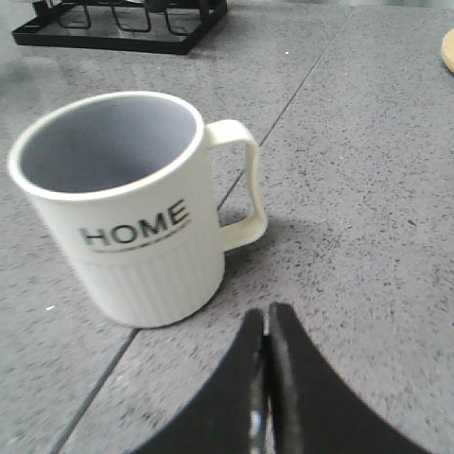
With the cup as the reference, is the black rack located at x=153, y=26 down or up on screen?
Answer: Up.
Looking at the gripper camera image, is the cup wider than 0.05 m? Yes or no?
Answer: Yes.
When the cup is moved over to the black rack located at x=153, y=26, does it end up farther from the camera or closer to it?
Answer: Farther.
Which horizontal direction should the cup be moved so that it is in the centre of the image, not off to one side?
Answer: Right.
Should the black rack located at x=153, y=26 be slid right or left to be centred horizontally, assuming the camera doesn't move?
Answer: Right.
